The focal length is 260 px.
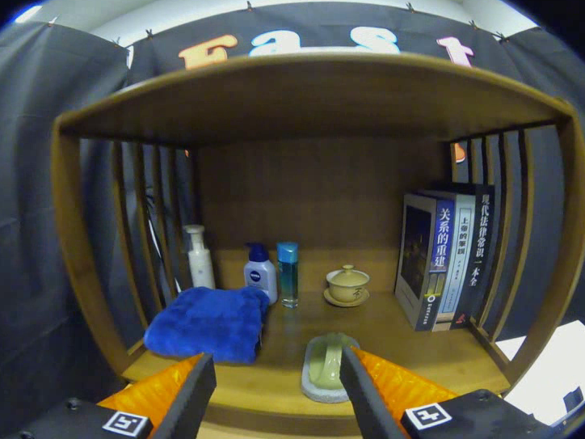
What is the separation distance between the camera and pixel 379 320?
437 millimetres

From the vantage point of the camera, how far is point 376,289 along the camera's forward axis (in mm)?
571

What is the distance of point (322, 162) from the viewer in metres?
0.541

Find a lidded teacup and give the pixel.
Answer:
(348, 283)

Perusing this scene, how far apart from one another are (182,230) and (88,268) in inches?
9.79

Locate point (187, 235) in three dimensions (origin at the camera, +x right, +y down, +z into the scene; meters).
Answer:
(-0.206, 0.033, 0.494)

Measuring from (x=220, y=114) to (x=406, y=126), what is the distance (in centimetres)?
29.5

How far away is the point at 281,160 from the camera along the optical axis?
0.550 m

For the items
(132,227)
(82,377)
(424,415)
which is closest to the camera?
(424,415)

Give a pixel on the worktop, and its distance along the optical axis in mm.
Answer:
[270,389], 266 mm

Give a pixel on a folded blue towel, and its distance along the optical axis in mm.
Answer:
(208,322), 344 mm

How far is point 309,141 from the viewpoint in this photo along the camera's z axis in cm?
53.5

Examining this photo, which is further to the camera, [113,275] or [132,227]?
[113,275]

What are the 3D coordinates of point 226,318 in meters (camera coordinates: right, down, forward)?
(-0.096, 0.166, 0.354)

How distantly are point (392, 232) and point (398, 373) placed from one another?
0.480 metres

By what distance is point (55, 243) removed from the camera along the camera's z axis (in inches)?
24.34

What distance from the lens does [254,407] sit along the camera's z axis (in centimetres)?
23.2

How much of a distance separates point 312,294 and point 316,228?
0.560 ft

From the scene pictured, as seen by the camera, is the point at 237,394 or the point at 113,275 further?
the point at 113,275

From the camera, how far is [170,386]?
0.087 metres
